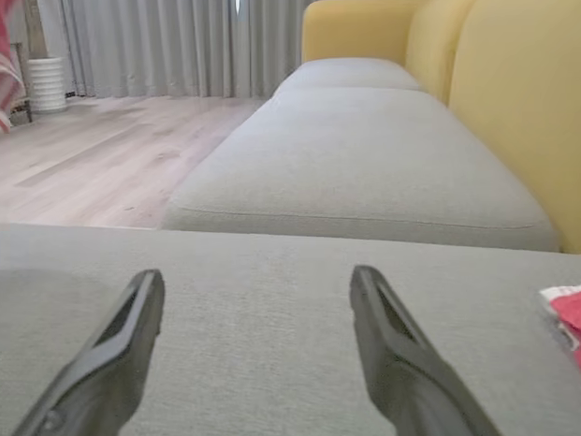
I need to know which of the spot at pixel (195, 99) and the spot at pixel (152, 177) is farther from the camera. Reply in plain English.

Looks like the spot at pixel (195, 99).

Compute the depth of the spot at pixel (172, 413) in camera coordinates. Use feet. Reply in plain English.

0.8 feet.

Which object, the spot at pixel (290, 299) or the spot at pixel (221, 86), has more distance to the camera? Reply in plain English.

The spot at pixel (221, 86) is further.

